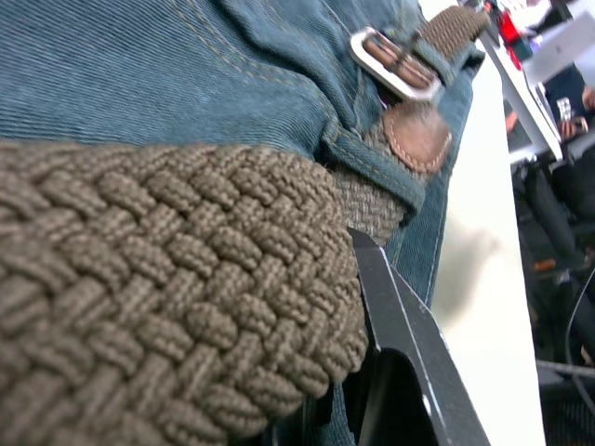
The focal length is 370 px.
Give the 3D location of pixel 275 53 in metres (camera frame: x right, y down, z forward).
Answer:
(-0.007, -0.062, 0.133)

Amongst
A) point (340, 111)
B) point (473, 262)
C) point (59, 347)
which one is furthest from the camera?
point (473, 262)

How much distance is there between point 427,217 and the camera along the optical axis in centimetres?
16.2

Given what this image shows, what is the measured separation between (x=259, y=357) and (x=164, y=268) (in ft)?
0.058

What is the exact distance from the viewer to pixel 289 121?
11.4cm

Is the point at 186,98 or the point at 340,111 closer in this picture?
the point at 186,98

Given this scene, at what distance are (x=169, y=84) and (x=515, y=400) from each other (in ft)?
0.632

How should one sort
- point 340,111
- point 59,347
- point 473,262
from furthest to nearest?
1. point 473,262
2. point 340,111
3. point 59,347

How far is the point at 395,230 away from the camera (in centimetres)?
14.3

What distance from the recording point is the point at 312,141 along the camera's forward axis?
0.122 metres

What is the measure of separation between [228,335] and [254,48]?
11.1 centimetres

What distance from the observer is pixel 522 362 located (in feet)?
0.599

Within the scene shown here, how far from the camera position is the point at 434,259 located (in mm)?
156

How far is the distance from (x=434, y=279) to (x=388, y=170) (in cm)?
5.3

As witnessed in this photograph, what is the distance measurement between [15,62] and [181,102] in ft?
0.121

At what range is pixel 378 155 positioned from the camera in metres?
0.133

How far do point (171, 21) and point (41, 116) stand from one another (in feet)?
0.161

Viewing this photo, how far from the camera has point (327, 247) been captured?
60 millimetres

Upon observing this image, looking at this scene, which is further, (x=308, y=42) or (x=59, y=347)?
(x=308, y=42)

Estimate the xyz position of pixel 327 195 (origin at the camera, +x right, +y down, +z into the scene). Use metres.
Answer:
(0.006, -0.005, 0.066)

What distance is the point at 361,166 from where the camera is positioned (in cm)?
12.9

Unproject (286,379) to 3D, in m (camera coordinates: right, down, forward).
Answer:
(-0.001, 0.022, 0.051)
